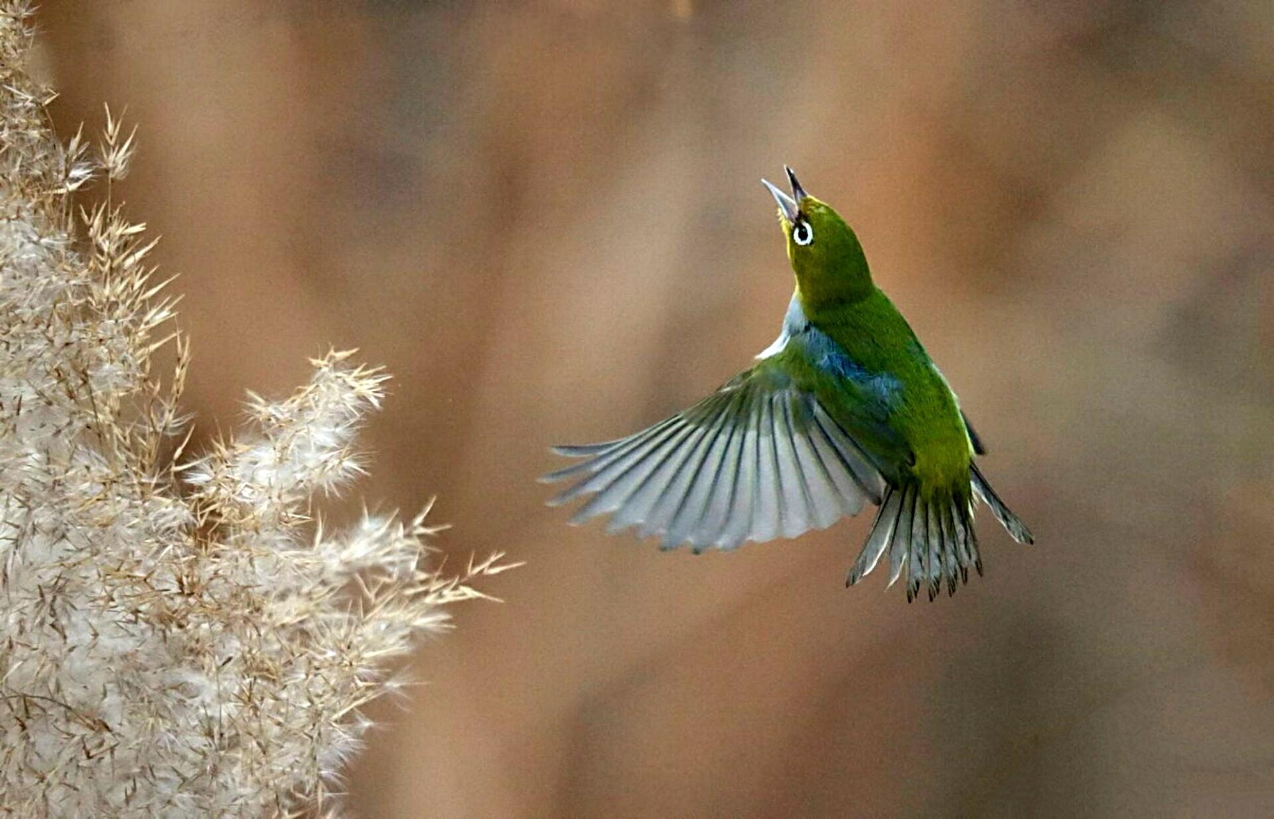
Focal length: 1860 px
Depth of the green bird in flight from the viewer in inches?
Approx. 16 in
